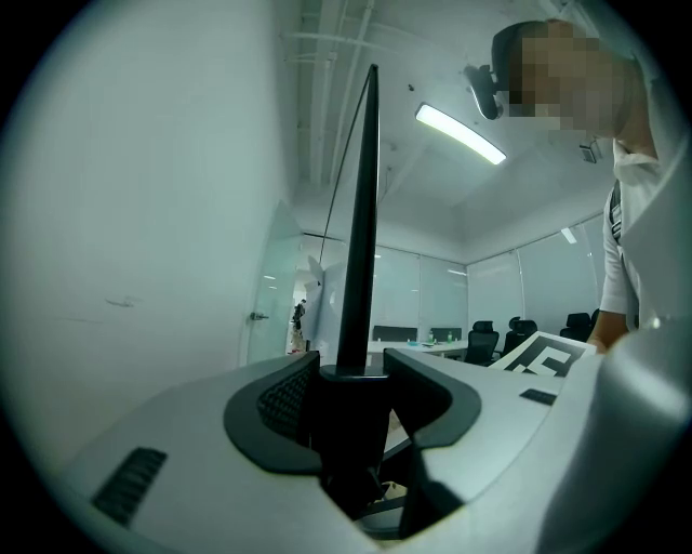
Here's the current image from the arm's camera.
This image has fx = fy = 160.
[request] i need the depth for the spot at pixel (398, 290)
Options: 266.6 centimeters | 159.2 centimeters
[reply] 266.6 centimeters
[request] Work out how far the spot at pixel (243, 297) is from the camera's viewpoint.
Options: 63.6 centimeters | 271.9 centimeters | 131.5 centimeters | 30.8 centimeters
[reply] 131.5 centimeters
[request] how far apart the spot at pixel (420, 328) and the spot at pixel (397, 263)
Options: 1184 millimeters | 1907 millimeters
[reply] 1184 millimeters
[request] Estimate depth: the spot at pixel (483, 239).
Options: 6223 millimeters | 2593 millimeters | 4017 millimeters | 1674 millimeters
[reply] 2593 millimeters
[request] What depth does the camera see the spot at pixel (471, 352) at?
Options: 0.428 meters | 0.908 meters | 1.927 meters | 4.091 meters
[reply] 1.927 meters
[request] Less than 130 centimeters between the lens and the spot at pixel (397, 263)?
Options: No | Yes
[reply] No
